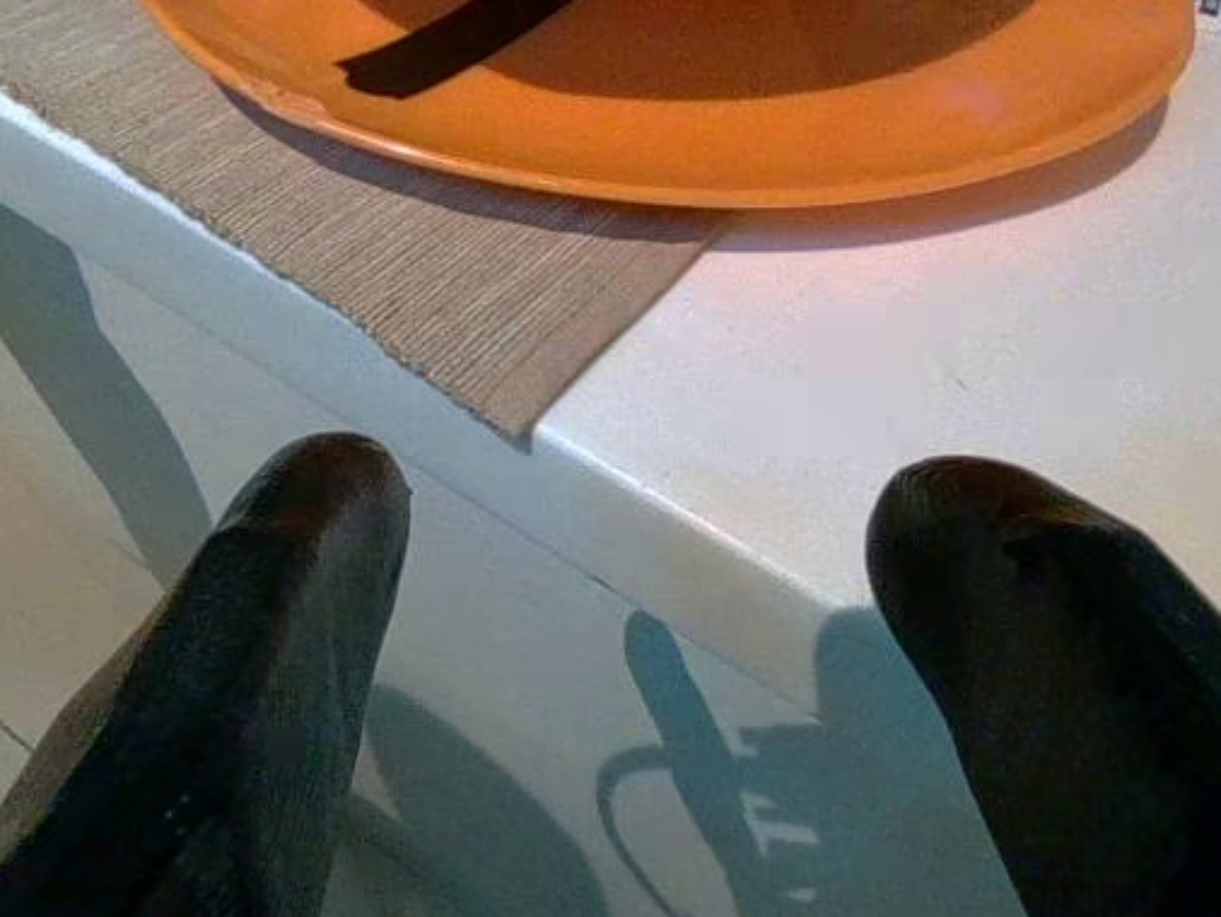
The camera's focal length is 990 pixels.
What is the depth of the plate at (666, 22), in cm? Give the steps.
Physical span ≈ 20.6 cm
Edges: (158, 22), (1193, 22)
Apparent span = 1193 − 158 = 1035 px
Distance = focal length × physical span ÷ apparent span = 990 × 20.6 ÷ 1035 = 19.7 cm
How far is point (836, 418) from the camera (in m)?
0.162
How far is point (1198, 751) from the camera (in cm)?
6.1
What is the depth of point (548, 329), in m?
0.170
